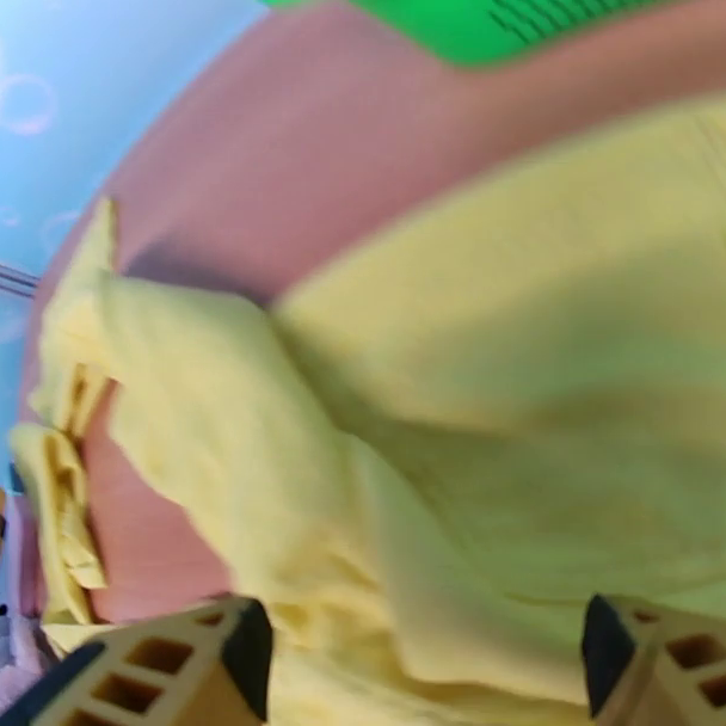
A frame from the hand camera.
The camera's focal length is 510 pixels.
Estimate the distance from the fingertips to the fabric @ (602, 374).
Approximately 84mm
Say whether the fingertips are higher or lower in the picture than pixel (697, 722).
Higher
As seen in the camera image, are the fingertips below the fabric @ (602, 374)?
Yes
